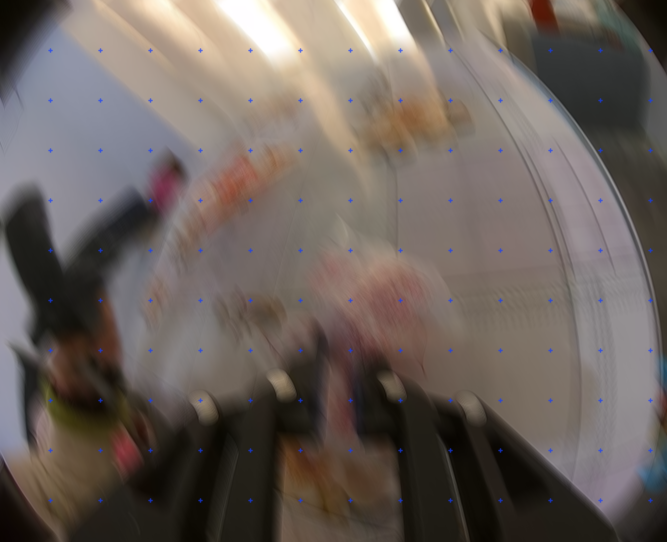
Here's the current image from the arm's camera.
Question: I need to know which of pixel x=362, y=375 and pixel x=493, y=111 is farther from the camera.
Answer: pixel x=493, y=111

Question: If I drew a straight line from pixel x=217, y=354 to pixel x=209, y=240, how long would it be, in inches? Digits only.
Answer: 5.9

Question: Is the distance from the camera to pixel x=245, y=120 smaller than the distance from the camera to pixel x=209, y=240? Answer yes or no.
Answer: no

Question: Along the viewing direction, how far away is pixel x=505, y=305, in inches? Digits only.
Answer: 4.2

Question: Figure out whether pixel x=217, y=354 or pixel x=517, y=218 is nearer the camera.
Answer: pixel x=517, y=218

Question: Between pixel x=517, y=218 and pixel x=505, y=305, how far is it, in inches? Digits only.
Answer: 2.1

